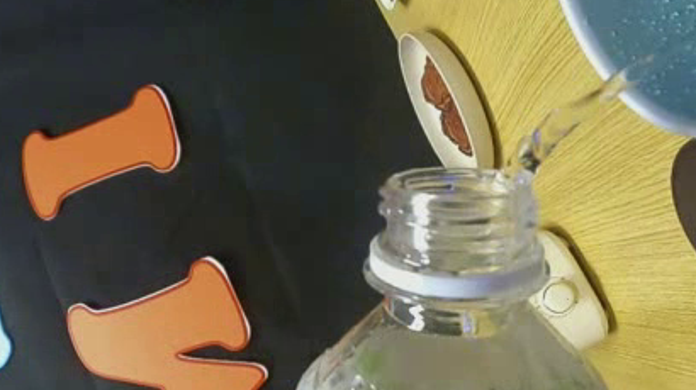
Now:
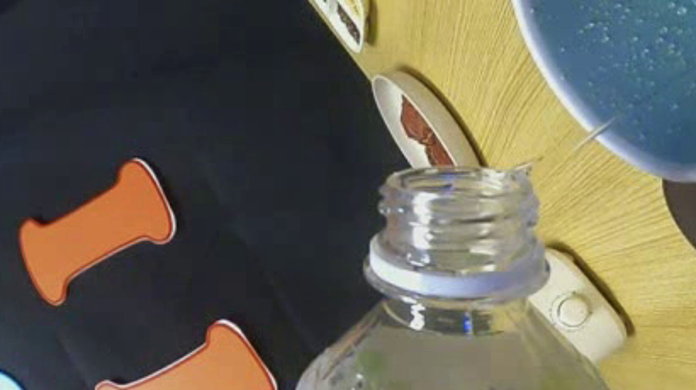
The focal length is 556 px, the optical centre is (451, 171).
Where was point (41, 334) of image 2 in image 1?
[25, 249]
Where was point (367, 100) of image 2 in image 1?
[391, 58]
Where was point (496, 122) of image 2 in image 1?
[515, 95]
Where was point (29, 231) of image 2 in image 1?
[34, 143]
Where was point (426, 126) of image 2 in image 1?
[445, 90]
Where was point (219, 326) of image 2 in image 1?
[204, 262]
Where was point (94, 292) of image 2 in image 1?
[85, 212]
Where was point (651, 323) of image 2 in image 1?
[633, 321]
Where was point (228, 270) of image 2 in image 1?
[222, 207]
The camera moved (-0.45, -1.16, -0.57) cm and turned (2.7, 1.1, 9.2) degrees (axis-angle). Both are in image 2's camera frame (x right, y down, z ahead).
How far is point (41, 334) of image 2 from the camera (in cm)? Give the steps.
Match in image 1: (25, 249)
Lens distortion: too large to triangulate
Estimated depth ~ 67.4 cm
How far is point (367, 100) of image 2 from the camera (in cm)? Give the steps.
Match in image 1: (391, 58)
Lens distortion: too large to triangulate
Estimated depth ~ 79.4 cm
